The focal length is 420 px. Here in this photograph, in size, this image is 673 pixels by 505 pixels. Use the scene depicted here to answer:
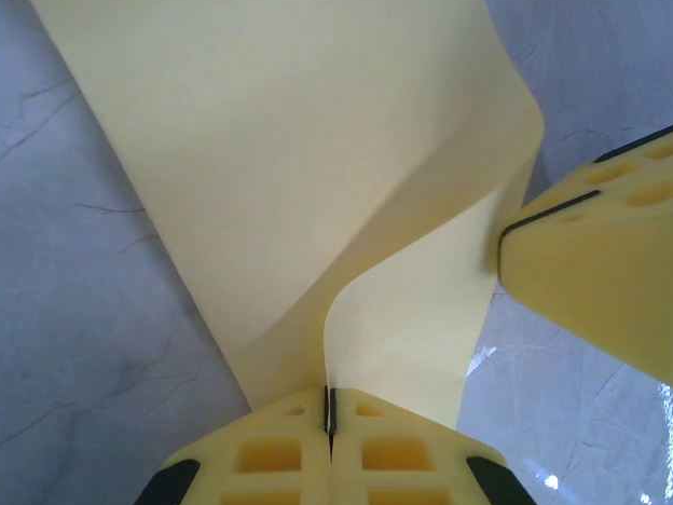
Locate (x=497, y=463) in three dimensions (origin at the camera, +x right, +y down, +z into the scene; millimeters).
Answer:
(23, 31, 62)

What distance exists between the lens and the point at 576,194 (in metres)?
0.095

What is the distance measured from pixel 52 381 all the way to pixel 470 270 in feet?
0.304

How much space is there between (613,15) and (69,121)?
0.533ft

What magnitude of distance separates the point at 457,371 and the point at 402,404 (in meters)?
0.021

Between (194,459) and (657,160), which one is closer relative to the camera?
(194,459)

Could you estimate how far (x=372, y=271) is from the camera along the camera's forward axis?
96 millimetres

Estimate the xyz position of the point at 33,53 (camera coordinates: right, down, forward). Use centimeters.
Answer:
(-4.5, -3.0, 6.2)

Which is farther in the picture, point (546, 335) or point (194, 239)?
point (546, 335)

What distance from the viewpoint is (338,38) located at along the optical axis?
87 millimetres

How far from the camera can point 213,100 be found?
0.245 feet

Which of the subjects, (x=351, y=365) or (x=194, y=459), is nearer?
(x=194, y=459)

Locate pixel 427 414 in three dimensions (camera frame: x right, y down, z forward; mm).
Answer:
(24, 42, 111)

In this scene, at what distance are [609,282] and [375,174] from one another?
50 millimetres

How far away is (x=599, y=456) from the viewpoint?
163mm

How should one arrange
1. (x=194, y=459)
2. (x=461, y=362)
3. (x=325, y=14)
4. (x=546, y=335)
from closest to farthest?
(x=194, y=459), (x=325, y=14), (x=461, y=362), (x=546, y=335)

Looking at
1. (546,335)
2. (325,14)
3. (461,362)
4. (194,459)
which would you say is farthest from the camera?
(546,335)

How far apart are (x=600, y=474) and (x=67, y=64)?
20.9cm

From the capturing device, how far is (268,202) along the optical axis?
0.270 ft

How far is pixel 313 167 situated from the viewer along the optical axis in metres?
0.087

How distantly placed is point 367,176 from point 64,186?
58 mm

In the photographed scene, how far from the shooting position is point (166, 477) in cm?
5.8

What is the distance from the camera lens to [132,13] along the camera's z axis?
0.220 ft
